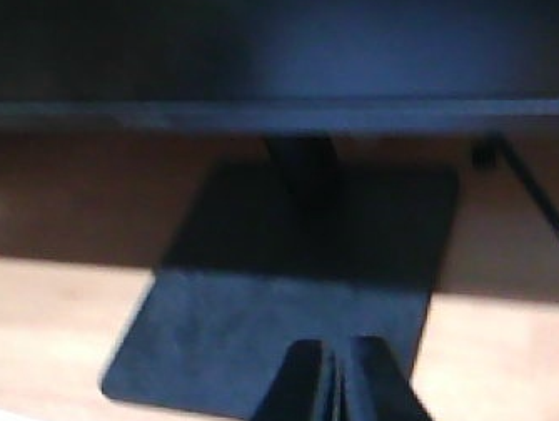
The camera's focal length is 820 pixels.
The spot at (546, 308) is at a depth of 42.3 centimetres.
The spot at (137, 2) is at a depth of 31.6 centimetres.
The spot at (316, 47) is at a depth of 30.2 centimetres.
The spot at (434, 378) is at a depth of 41.5 centimetres.
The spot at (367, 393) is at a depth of 9.6 centimetres.
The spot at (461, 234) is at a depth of 47.5 centimetres.
